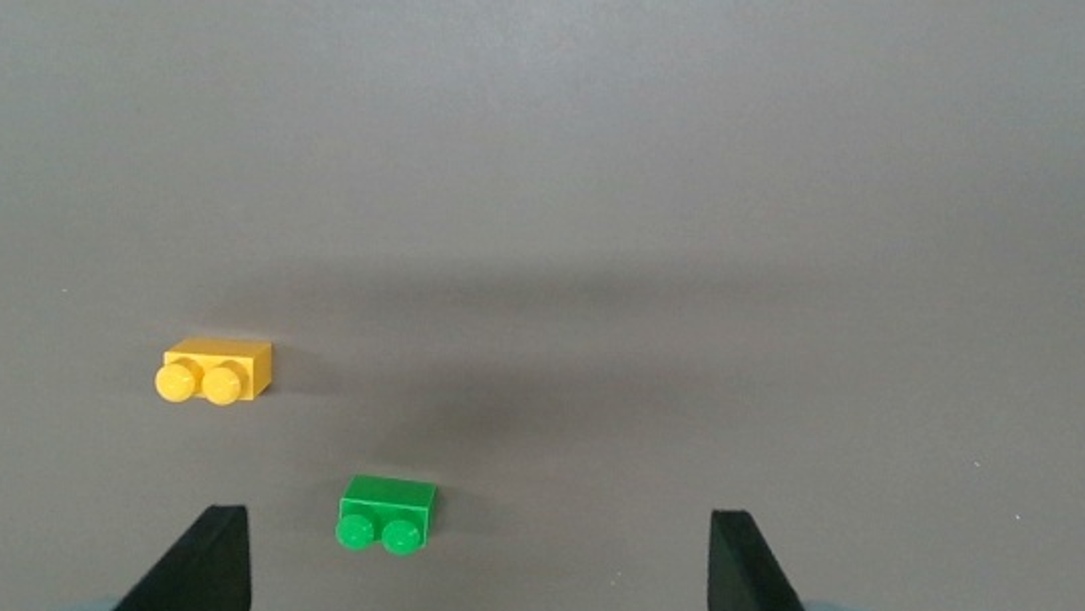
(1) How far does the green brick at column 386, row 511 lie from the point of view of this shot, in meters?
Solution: I'd say 0.543 m.
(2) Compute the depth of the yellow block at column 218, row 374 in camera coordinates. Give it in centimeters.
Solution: The camera is 52.3 cm from the yellow block at column 218, row 374.
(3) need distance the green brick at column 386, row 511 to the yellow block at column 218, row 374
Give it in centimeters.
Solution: Close to 15.0 cm.
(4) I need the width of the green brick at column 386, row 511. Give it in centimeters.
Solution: 6.6 cm or so.
